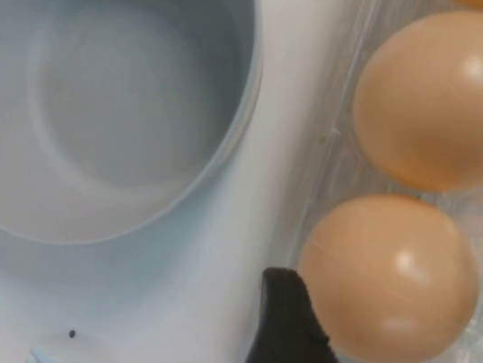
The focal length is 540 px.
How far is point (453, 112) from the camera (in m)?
0.13
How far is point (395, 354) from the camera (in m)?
0.14
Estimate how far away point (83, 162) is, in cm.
24.1
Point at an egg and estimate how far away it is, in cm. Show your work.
Pixel: (388, 269)
Endpoints: (361, 198), (424, 361)
Span in pixels = √((424 − 361)² + (361 − 198)²) = 175 px
Physical span ≈ 4.6 cm
Depth = focal length × physical span / span in pixels = 540 × 4.6 / 175 = 14.2 cm
